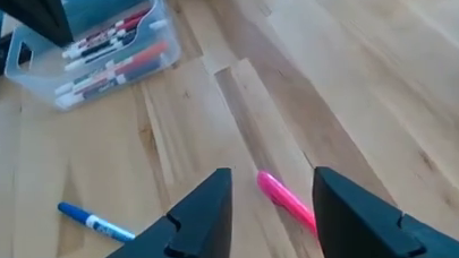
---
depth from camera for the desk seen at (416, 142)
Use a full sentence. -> From the look of it, the desk seen at (416, 142) is 0.304 m from the camera.
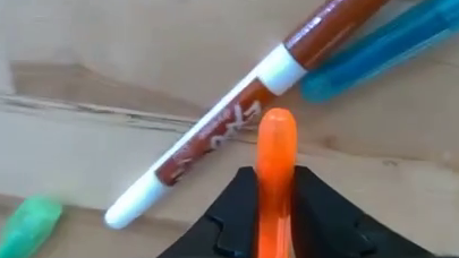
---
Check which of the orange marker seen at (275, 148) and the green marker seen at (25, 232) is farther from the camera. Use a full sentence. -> Of the orange marker seen at (275, 148) and the green marker seen at (25, 232), the one sitting further away is the green marker.
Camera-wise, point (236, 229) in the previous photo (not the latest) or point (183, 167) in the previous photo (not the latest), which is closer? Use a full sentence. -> Between point (236, 229) in the previous photo (not the latest) and point (183, 167) in the previous photo (not the latest), the one closer to the camera is point (236, 229) in the previous photo (not the latest).
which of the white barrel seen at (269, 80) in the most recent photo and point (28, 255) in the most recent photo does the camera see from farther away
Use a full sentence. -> Of the two, the white barrel seen at (269, 80) in the most recent photo and point (28, 255) in the most recent photo, the farther is point (28, 255) in the most recent photo.
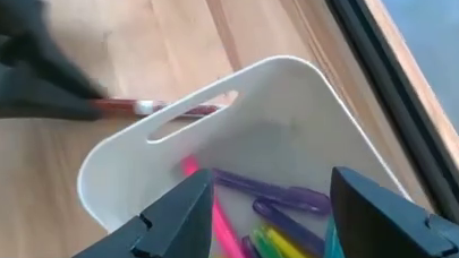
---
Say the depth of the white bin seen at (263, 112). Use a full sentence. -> The estimated depth of the white bin seen at (263, 112) from the camera is 0.258 m.
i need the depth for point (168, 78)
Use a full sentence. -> Point (168, 78) lies at roughly 0.283 m from the camera.
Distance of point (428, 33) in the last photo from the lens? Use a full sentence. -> The range from the camera to point (428, 33) in the last photo is 1.318 m.
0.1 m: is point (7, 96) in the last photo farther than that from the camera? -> yep
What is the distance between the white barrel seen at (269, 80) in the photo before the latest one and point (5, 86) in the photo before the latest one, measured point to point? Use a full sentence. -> The Euclidean distance from the white barrel seen at (269, 80) in the photo before the latest one to point (5, 86) in the photo before the latest one measures 0.094 m.
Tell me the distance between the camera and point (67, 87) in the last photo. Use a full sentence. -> From the look of it, point (67, 87) in the last photo is 0.256 m from the camera.
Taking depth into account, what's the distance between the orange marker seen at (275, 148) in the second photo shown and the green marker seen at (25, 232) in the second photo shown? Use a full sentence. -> Going straight from the orange marker seen at (275, 148) in the second photo shown to the green marker seen at (25, 232) in the second photo shown covers 0.120 m.
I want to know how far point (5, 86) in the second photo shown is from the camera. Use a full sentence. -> From the lens, point (5, 86) in the second photo shown is about 0.131 m away.
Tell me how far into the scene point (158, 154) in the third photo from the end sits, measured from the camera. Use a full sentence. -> Point (158, 154) in the third photo from the end has a depth from the camera of 0.390 m.
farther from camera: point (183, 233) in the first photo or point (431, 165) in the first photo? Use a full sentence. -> Between point (183, 233) in the first photo and point (431, 165) in the first photo, the greater distance from the camera belongs to point (431, 165) in the first photo.
